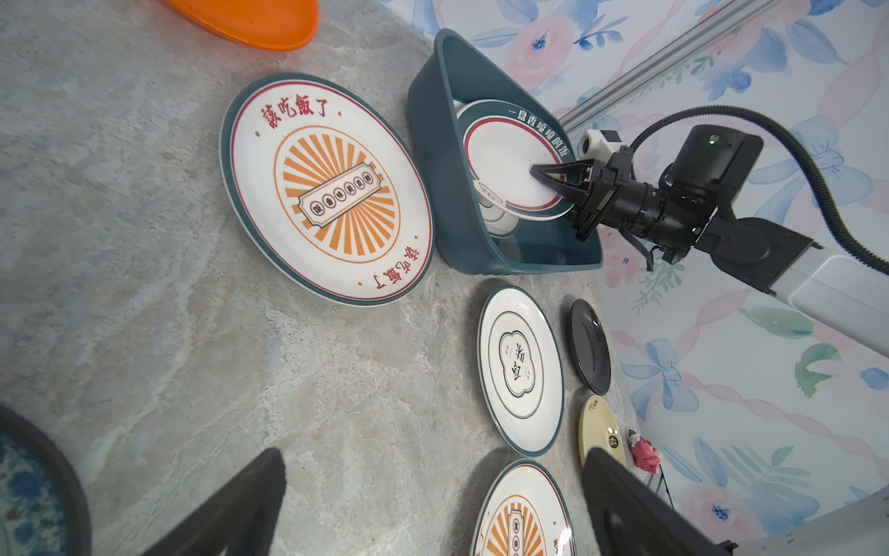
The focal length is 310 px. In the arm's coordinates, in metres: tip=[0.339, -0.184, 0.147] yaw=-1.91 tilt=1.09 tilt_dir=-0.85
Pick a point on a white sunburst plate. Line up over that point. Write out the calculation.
White sunburst plate: at (325, 190)
Going straight down, the gripper lands at: (282, 447)
Gap right in the picture ≈ -0.001 m
Gap up in the picture ≈ 0.176 m
Picture right, in the arm's axes = (cos(yaw), sin(yaw)) = (cos(-1.91), sin(-1.91)) = (-0.333, -0.943)
Picture up, in the arm's axes = (-sin(yaw), cos(yaw)) = (0.943, -0.333)
Move = gap right × picture right + gap up × picture up = -0.001 × (-0.333, -0.943) + 0.176 × (0.943, -0.333) = (0.166, -0.058) m
New position = tip + move = (0.339, -0.184) + (0.166, -0.058) = (0.505, -0.242) m
Length of the move = √(0.166² + (-0.058)²) = 0.176 m
Lined up before the move (within 0.02 m)? 0.176 ≥ 0.02, so no
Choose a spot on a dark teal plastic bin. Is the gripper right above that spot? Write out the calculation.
Dark teal plastic bin: at (458, 74)
Going straight down, the gripper lands at: (282, 447)
Gap right in the picture ≈ 0.111 m
Gap up in the picture ≈ 0.370 m
Picture right, in the arm's axes = (cos(yaw), sin(yaw)) = (cos(-1.91), sin(-1.91)) = (-0.333, -0.943)
Picture up, in the arm's axes = (-sin(yaw), cos(yaw)) = (0.943, -0.333)
Move = gap right × picture right + gap up × picture up = 0.111 × (-0.333, -0.943) + 0.370 × (0.943, -0.333) = (0.312, -0.228) m
New position = tip + move = (0.339, -0.184) + (0.312, -0.228) = (0.651, -0.412) m
Length of the move = √(0.312² + (-0.228)²) = 0.386 m
Lined up (within 0.02 m)? 0.386 ≥ 0.02, so no
